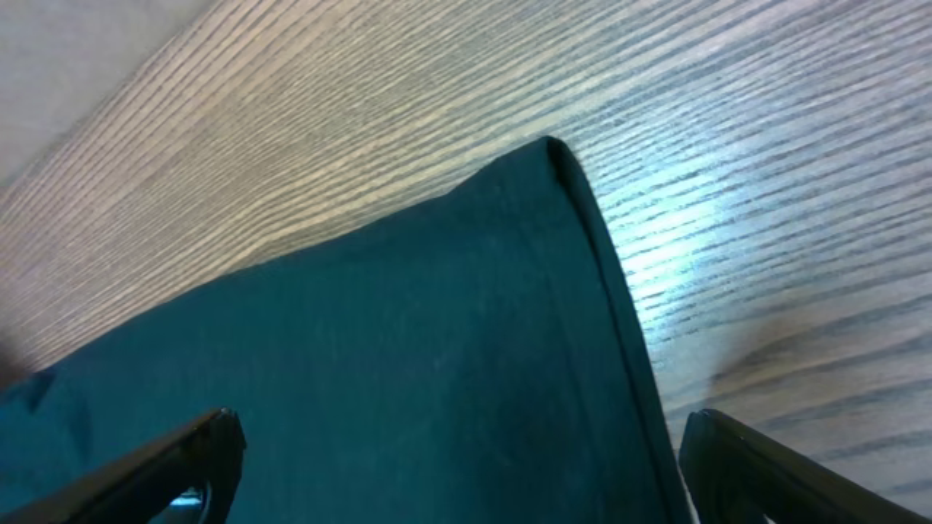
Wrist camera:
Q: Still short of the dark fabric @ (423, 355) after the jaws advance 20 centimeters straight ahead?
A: no
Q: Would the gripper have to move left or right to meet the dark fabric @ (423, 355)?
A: I'd say left.
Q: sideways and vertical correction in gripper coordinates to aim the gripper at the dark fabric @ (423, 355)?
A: Move 1.6 centimeters to the left and 4.0 centimeters down.
